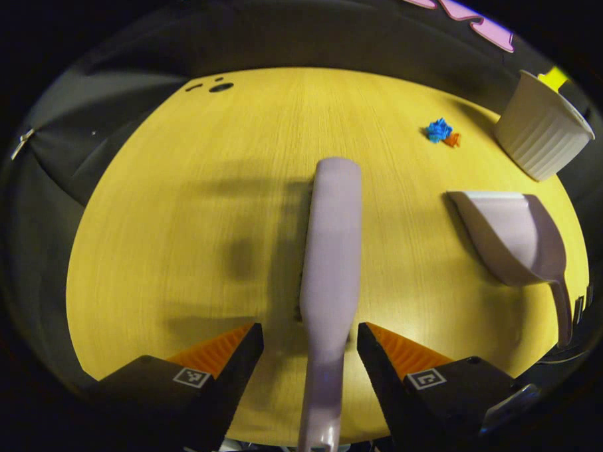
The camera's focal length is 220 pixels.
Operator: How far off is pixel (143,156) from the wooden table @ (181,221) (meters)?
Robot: ~0.177 m
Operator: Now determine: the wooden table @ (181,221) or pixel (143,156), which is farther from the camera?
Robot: pixel (143,156)
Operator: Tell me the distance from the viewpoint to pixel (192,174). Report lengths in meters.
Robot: ~0.224 m
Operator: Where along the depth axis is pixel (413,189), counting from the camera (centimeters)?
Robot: ~21.7 cm
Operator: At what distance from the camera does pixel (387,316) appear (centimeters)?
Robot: ~15.8 cm
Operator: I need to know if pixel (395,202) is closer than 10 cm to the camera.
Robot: no
